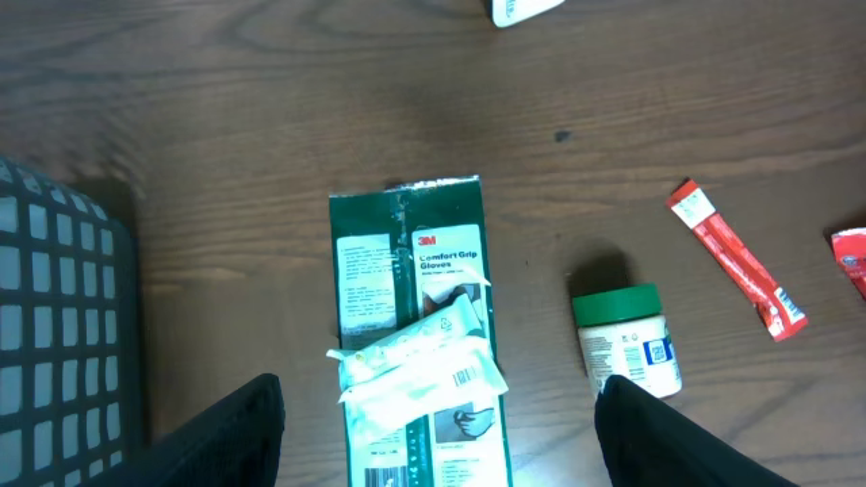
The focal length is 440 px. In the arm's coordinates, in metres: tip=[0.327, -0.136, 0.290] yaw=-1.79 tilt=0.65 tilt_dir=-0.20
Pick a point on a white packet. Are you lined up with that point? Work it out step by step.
White packet: at (421, 364)
Where the gripper would land if it went straight down: (437, 349)
Error right in the image ~ -0.013 m
Error up in the image ~ -0.012 m
Image right, in the arm's axes = (cos(yaw), sin(yaw)) = (cos(-1.79), sin(-1.79)) = (-0.217, -0.976)
Image up, in the arm's axes = (-sin(yaw), cos(yaw)) = (0.976, -0.217)
Move = error right * image right + error up * image up = -0.013 * (-0.217, -0.976) + (-0.012) * (0.976, -0.217) = (-0.009, 0.015) m
New position = tip + move = (0.327, -0.136) + (-0.009, 0.015) = (0.318, -0.121) m
Distance to move = sqrt((-0.009)**2 + 0.015**2) = 0.017 m
Lined up (within 0.02 m)? 0.017 < 0.02, so yes
